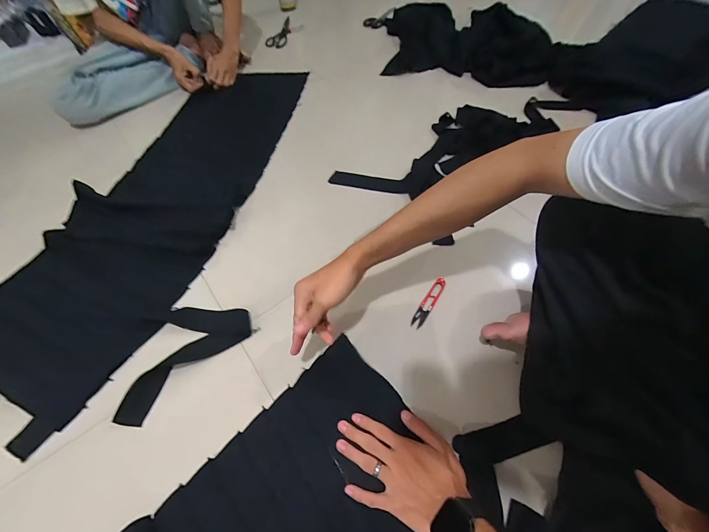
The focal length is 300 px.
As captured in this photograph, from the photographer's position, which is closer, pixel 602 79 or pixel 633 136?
pixel 633 136

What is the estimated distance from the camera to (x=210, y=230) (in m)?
0.63

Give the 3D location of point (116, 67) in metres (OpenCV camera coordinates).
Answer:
(-0.712, -0.594, 0.903)

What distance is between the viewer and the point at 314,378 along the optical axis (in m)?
0.48

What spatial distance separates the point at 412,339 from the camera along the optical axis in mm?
510

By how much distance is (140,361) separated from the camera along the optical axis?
505 millimetres

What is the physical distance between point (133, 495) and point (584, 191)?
0.67 m

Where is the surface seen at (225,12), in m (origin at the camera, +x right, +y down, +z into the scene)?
(-0.416, -0.817, 0.974)

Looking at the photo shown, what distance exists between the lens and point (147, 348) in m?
0.52

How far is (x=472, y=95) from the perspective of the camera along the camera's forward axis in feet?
3.08

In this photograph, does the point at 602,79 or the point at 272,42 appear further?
the point at 272,42

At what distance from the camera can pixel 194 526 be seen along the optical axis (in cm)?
39.7

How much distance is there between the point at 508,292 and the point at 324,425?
1.261 feet

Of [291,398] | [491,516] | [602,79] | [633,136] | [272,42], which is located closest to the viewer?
[633,136]

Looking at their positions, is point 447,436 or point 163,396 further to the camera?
point 163,396

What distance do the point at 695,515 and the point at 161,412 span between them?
674mm

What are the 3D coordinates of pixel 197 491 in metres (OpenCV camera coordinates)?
(-0.215, 0.309, 0.415)

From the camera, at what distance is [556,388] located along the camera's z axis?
408 mm

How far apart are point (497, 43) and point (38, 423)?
141.9cm

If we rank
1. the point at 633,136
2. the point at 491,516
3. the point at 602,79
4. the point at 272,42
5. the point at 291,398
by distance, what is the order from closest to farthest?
the point at 633,136, the point at 491,516, the point at 291,398, the point at 602,79, the point at 272,42

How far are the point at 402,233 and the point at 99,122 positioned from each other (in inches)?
43.11

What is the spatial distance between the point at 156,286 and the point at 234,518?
40.8 cm

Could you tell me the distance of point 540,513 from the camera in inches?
14.90
